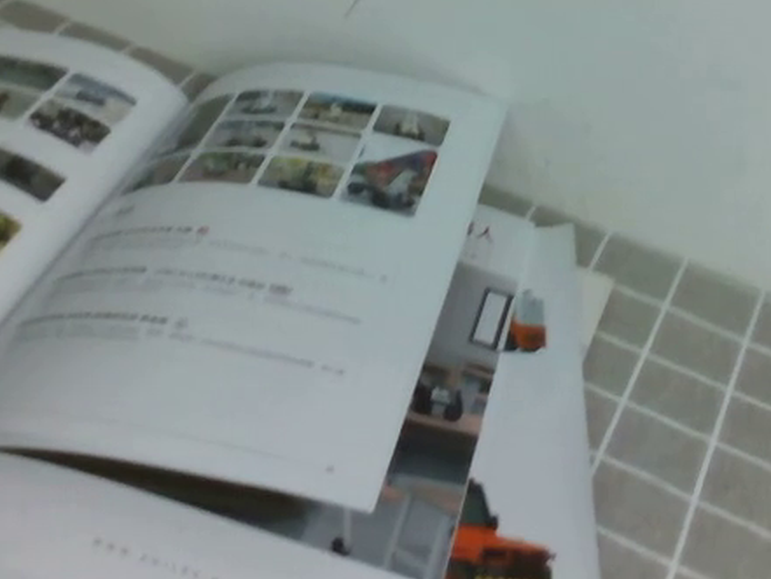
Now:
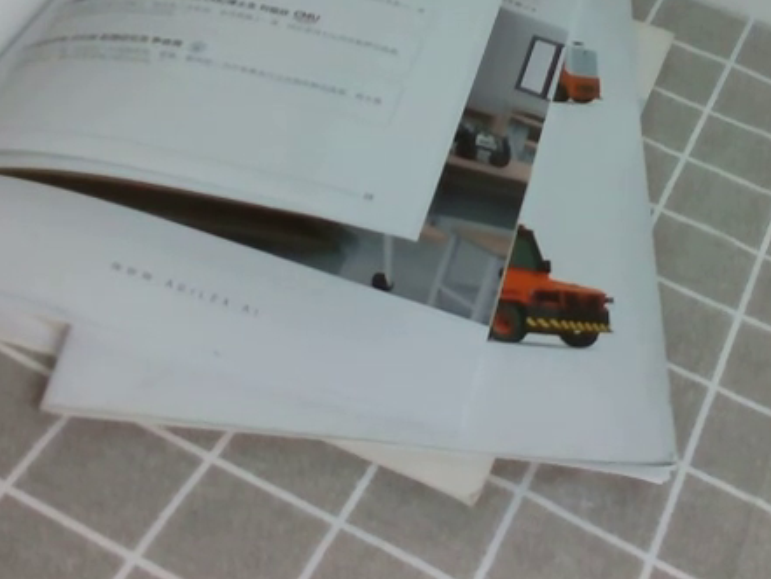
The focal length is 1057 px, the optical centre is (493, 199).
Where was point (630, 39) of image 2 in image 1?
[574, 286]
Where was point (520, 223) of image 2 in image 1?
[470, 477]
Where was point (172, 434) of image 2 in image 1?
out of view
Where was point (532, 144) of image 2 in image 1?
[482, 396]
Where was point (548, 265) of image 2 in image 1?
[495, 520]
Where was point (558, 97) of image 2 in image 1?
[508, 347]
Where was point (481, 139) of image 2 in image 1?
[436, 393]
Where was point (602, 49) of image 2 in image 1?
[548, 297]
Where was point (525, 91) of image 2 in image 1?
[477, 344]
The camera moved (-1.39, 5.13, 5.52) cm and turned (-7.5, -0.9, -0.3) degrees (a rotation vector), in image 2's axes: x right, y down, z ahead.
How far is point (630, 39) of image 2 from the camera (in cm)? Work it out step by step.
In image 1: (574, 286)
Lens distortion: small
Corrected for the turn = (574, 286) rotated by (7.5, 0.9, 0.3) degrees = (590, 148)
Disparity in y = 148 - 39 = 109 px
Pixels from centre = 148 - 199 = -51 px
Depth = (focal length * move down - pixels from centre * move ahead) / disparity = (1057 * 5.13 - (-51) * 5.52) / 109 = (5422.41 - (-281.52)) / 109 = 5703.93 / 109 = 52.3 cm
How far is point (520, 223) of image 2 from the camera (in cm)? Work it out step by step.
In image 1: (470, 477)
Lens distortion: small
Corrected for the turn = (470, 477) rotated by (7.5, 0.9, 0.3) degrees = (486, 333)
Disparity in y = 333 - 223 = 110 px
Pixels from centre = 333 - 199 = 134 px
Depth = (focal length * move down - pixels from centre * move ahead) / disparity = (1057 * 5.13 - 134 * 5.52) / 110 = (5422.41 - 739.68) / 110 = 4682.73 / 110 = 42.6 cm
